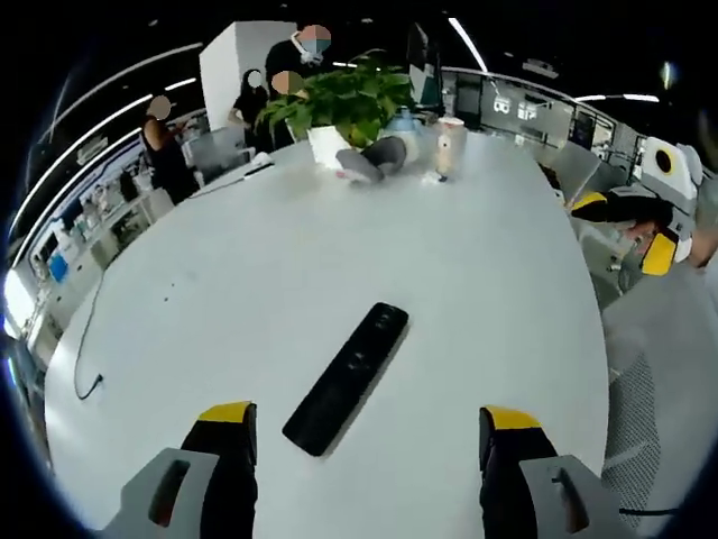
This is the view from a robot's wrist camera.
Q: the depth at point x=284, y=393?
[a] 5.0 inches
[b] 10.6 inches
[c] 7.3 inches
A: c
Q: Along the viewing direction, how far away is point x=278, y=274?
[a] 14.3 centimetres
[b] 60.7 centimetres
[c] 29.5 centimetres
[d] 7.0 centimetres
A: c
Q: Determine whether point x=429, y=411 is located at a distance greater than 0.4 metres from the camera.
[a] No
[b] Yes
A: a
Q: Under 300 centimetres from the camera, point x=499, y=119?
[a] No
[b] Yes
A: a
